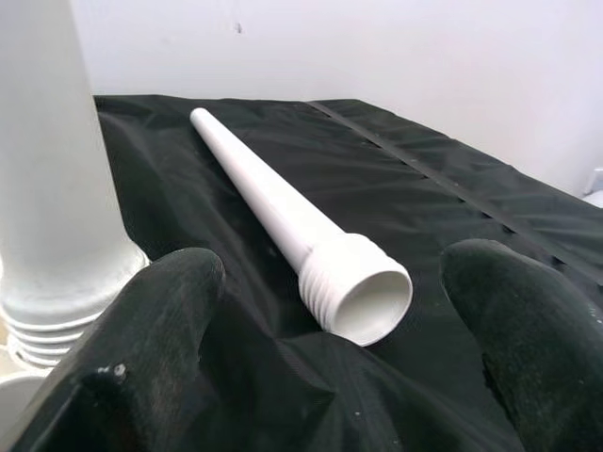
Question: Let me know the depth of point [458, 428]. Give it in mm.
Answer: Around 130 millimetres.

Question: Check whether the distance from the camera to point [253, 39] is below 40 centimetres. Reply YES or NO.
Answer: NO

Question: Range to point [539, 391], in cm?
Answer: Looks like 6.6 centimetres.

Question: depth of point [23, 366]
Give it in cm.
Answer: It's roughly 14.0 centimetres from the lens.

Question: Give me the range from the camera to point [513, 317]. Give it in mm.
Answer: The depth is 73 millimetres.

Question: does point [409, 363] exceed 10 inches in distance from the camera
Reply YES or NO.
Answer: NO

